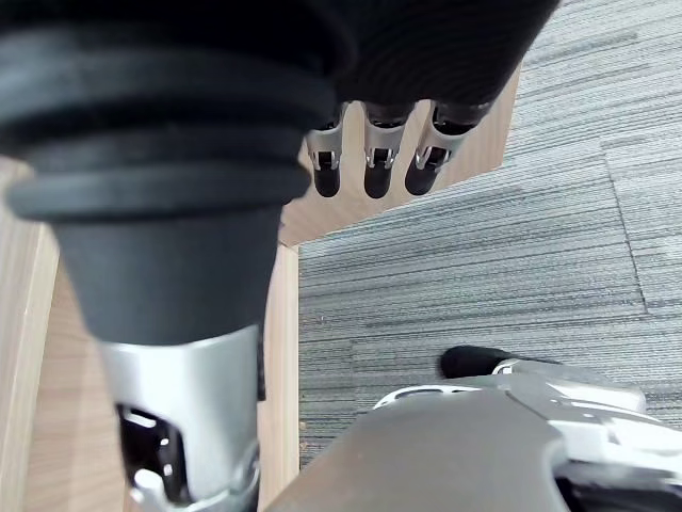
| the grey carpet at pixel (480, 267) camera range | 575 mm. |
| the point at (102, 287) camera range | 53 mm. |
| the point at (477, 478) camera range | 75 mm. |
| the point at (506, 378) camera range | 234 mm. |
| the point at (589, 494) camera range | 86 mm. |
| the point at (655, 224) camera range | 495 mm. |
